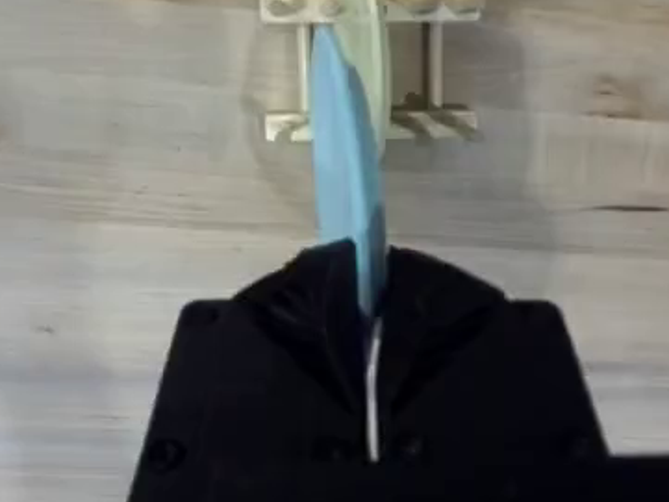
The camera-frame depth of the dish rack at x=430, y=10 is 38.1 centimeters.
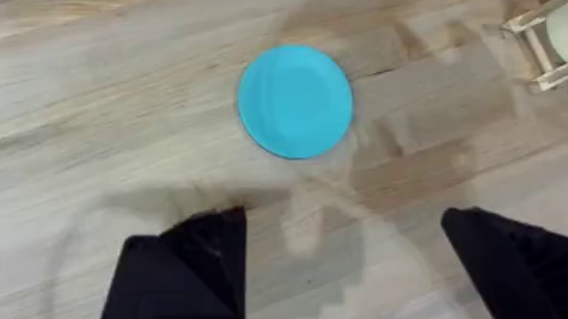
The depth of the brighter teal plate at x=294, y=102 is 44.0 centimeters.
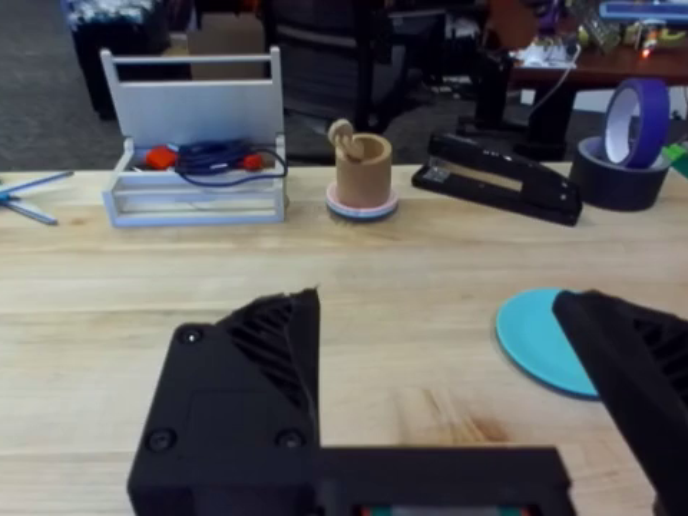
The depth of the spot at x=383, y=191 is 55.3 centimeters.
